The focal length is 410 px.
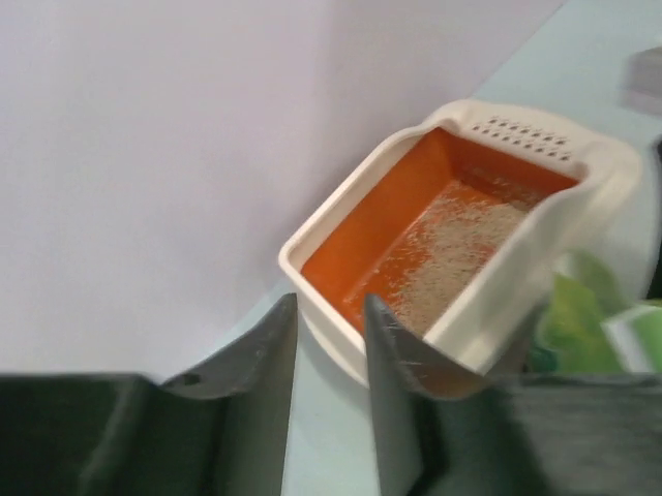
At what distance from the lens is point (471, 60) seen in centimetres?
68.5

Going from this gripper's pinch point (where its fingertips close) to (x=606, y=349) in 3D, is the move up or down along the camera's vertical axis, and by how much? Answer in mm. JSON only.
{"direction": "down", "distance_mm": 47}

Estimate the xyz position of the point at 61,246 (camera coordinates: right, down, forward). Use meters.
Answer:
(-0.329, -0.006, 0.483)

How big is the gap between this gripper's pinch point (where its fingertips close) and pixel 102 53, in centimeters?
40.7

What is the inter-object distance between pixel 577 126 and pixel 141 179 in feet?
1.715

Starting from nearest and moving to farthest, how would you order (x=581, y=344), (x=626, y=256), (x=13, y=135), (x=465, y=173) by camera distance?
(x=581, y=344) < (x=13, y=135) < (x=626, y=256) < (x=465, y=173)

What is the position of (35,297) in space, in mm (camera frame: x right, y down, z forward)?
(-373, 57, 499)

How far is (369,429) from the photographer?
0.517 m

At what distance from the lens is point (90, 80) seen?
1.347ft

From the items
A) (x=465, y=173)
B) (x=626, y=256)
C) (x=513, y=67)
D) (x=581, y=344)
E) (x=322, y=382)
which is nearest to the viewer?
(x=581, y=344)

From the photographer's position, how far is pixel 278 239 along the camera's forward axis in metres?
0.663

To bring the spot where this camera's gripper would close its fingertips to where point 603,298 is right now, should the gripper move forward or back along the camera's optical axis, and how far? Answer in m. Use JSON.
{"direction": "forward", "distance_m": 0.133}

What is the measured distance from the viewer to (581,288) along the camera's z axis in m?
0.281

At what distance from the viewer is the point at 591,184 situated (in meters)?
0.406

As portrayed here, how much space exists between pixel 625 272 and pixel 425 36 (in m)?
0.428

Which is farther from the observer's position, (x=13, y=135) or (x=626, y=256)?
(x=626, y=256)

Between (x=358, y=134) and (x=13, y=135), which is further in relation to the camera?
(x=358, y=134)

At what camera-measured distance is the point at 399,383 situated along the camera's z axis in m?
0.077

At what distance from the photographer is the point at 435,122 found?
1.817 ft

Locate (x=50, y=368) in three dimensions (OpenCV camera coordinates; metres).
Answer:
(-0.400, 0.165, 0.563)

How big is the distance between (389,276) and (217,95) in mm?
342

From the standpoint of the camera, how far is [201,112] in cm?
48.7

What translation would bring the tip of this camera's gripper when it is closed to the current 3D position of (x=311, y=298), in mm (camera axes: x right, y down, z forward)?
(-23, 33, 295)

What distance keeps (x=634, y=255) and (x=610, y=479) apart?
1.833 feet

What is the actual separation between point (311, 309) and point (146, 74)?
315 mm

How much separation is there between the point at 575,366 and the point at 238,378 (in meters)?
0.293

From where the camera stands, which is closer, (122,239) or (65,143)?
(65,143)
